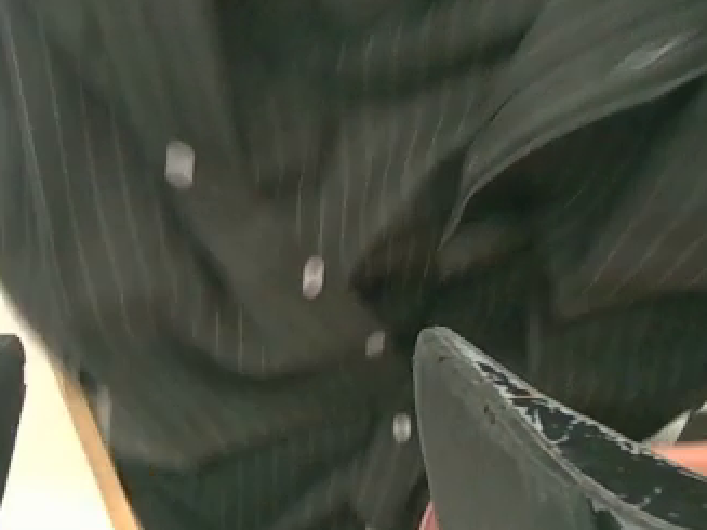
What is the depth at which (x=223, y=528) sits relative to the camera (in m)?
0.439

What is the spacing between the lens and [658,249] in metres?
0.305

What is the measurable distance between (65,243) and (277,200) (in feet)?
0.252

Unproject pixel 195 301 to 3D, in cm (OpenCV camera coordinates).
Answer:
(-5.9, 1.4, 31.3)

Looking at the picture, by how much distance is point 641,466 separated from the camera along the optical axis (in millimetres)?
90

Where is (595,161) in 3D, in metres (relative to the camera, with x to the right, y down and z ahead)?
(0.084, -0.037, 0.302)

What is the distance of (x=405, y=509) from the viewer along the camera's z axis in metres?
0.432

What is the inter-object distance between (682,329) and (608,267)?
0.065 meters

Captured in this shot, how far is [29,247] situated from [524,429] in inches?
9.22

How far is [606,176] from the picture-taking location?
30.6cm

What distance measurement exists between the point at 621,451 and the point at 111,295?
0.234 m

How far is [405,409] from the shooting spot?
1.341 feet

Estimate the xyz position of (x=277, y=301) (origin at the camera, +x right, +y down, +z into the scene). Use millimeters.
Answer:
(-29, 14, 320)

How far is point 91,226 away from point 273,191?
66mm

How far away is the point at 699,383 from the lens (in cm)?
37.9

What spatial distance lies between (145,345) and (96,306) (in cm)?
2.8

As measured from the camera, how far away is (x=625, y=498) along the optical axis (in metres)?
0.080

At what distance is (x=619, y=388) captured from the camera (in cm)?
37.1
